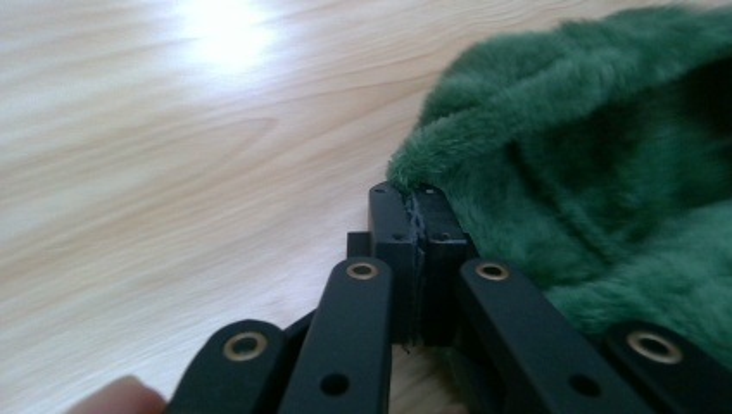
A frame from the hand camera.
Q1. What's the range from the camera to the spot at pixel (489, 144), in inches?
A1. The spot at pixel (489, 144) sits about 3.5 inches away.

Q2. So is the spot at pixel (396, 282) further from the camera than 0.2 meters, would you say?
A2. Nope

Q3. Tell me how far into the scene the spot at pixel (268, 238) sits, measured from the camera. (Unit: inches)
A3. Estimated at 4.6 inches.

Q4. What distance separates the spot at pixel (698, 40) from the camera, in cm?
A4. It's 8.6 centimeters away.

